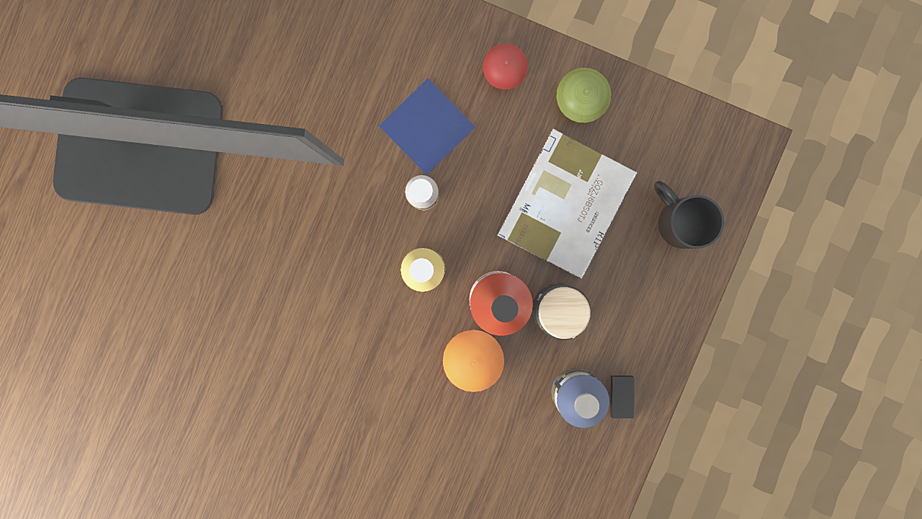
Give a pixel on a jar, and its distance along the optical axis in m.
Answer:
(561, 311), 1.501 m

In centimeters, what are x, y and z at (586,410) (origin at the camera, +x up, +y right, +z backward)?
(-18.9, 15.7, -146.0)

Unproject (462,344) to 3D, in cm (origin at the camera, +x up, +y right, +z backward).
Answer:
(-11.2, 0.1, -154.2)

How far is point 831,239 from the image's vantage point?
2332 millimetres

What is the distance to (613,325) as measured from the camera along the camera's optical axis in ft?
5.276

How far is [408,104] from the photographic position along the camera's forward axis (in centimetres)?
160.4

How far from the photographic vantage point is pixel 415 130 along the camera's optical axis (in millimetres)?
1604

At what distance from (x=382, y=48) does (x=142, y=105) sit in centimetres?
33.7

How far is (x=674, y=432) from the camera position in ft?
7.661

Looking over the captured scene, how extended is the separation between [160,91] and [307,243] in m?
0.287

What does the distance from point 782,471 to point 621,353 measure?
89.1 cm

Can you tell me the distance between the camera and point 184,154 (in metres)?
1.597

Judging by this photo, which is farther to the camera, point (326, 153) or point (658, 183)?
point (658, 183)

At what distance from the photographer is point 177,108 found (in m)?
1.596

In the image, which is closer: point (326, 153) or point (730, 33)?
point (326, 153)

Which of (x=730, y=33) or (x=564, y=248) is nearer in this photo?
(x=564, y=248)

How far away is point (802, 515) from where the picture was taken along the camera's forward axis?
2336mm

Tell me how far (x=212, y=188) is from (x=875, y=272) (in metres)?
1.386
